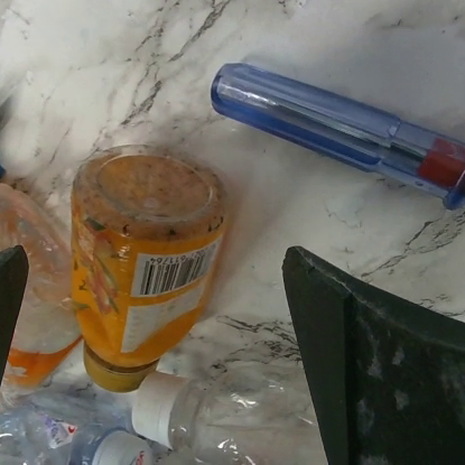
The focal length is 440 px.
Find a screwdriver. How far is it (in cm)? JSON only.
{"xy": [346, 133], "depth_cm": 14.9}
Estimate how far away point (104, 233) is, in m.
0.153
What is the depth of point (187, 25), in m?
0.185
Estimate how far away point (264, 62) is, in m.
0.174
